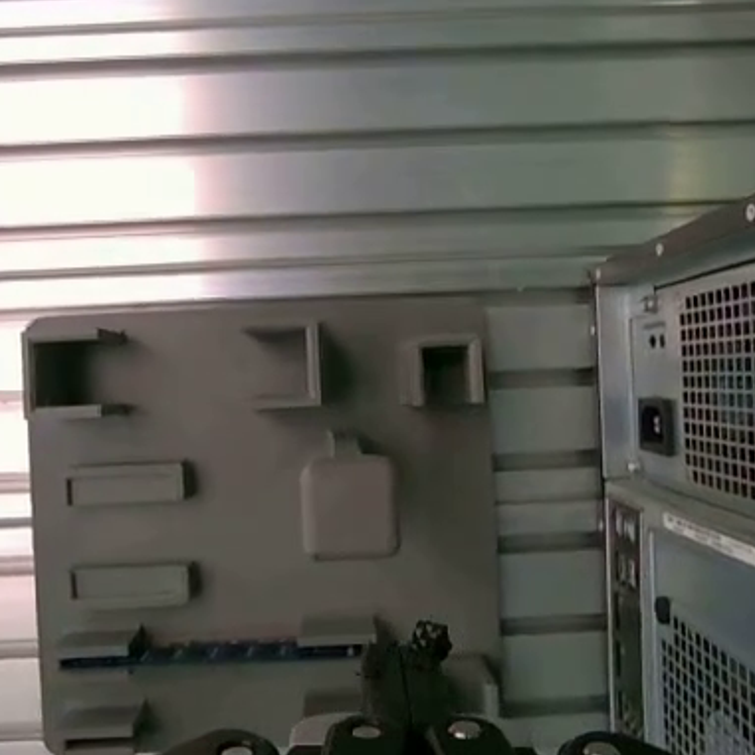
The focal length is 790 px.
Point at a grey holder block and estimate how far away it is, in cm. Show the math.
Pixel: (442, 367)
Endpoints: (401, 371), (482, 371)
Size in pixels = 482 - 401 = 81 px
Real size ≈ 3.5 cm
Depth = focal length × real size / size in pixels = 790 × 3.5 / 81 = 34.1 cm
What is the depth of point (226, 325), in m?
0.369
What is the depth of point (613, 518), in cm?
36.1
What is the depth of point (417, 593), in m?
0.370
